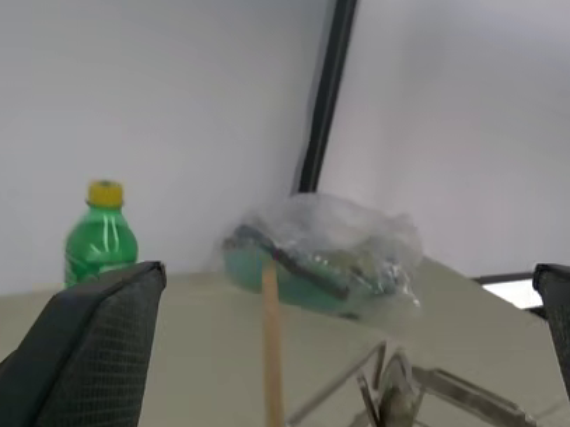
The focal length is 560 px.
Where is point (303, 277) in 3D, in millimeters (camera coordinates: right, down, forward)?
(21, 76, 645)

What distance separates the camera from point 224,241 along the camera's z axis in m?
0.676

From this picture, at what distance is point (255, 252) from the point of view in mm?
652

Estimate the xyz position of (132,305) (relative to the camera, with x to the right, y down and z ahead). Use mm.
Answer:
(-23, 14, 84)

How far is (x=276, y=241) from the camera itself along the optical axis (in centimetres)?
65.8

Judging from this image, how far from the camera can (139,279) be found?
91 millimetres

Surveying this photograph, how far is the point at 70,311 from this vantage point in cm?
7.2

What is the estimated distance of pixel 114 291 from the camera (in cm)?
7.9

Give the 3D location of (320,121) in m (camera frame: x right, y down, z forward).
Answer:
(0.059, -0.154, 0.946)

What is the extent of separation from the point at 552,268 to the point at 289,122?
85.3 centimetres

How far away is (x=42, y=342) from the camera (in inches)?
2.64

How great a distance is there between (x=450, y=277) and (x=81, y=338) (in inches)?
32.06

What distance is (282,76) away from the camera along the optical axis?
0.892 meters

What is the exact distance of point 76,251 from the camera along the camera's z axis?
0.460 m
